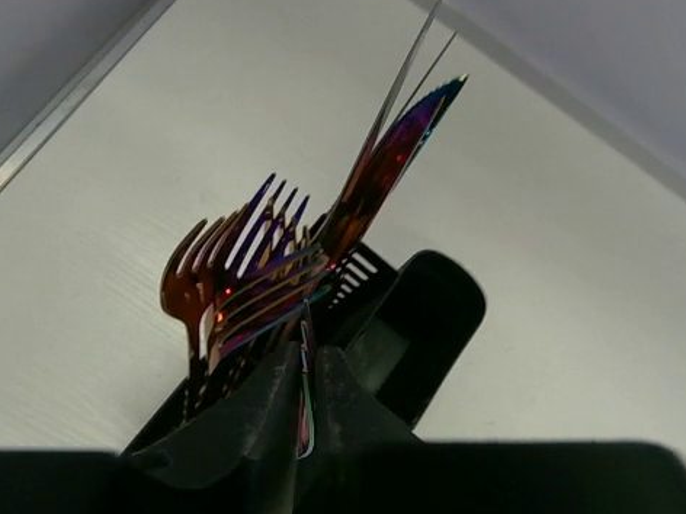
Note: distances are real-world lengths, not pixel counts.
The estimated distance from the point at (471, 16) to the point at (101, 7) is two hundred ninety-seven millimetres.
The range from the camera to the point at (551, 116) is four hundred eighty-nine millimetres.
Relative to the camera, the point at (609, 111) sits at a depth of five hundred nine millimetres.
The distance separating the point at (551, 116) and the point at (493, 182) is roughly ninety-two millimetres.
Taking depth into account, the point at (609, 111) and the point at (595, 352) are two hundred twenty millimetres apart.
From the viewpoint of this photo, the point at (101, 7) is four hundred six millimetres away.
